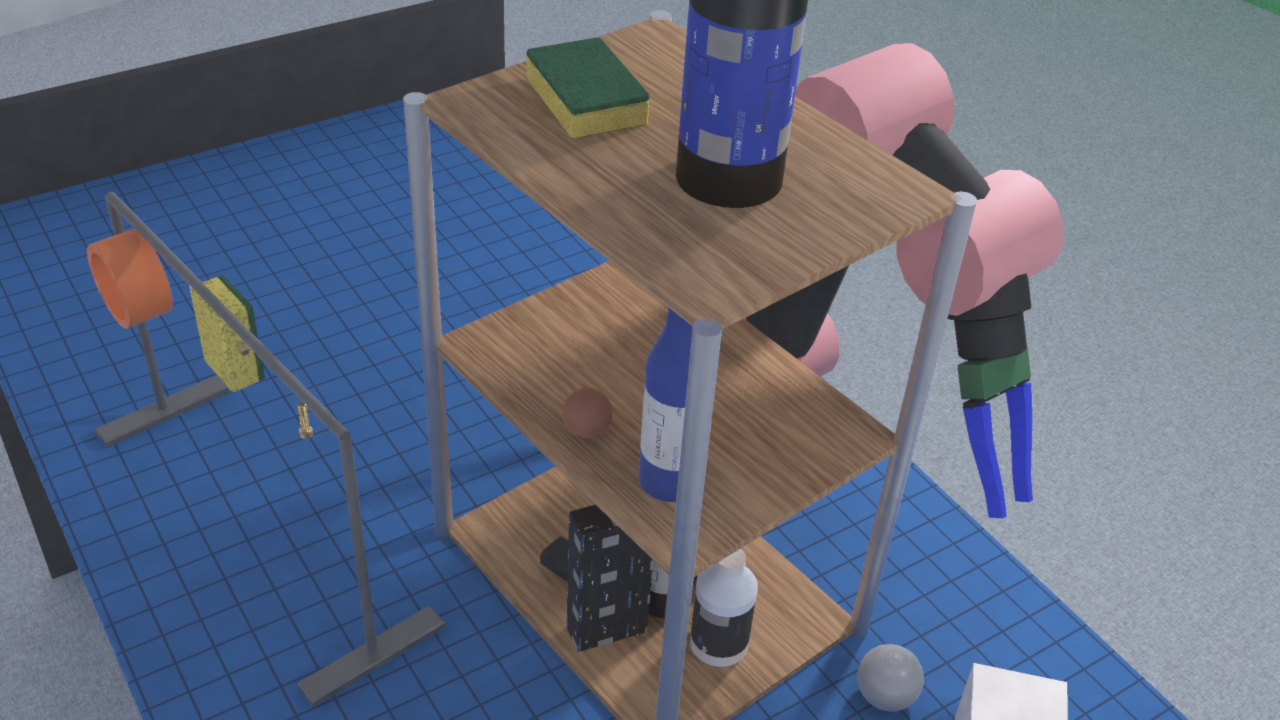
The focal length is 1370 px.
Q1. How far is the bottle at pixel <723, 611> from me, looking through this camera? A rough figure will do.
A1. 1.4 m

Q2. Please determine whether the point at <1078, 310> is closer to the camera than the sponge at pixel <587, 87>.
A2. no

Q3. For this image, is the box at pixel <605, 581> less than 2 m away from the camera?
A3. yes

Q4. From the camera, how far is the ball at pixel <587, 412>? A rough figure will do.
A4. 1.2 m

